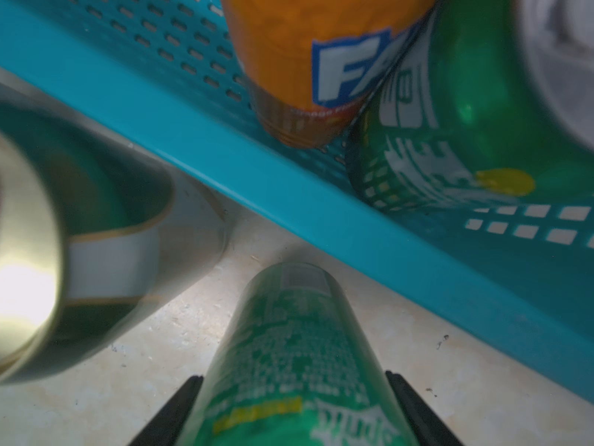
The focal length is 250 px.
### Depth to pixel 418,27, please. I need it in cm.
Close to 6.9 cm.

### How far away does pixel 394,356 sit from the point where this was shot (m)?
The depth is 0.167 m.

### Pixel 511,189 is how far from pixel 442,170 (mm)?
Straight line: 16 mm.

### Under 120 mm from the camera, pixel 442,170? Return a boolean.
True

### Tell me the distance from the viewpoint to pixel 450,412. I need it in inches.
6.7 in from the camera.

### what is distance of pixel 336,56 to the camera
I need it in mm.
About 65 mm from the camera.

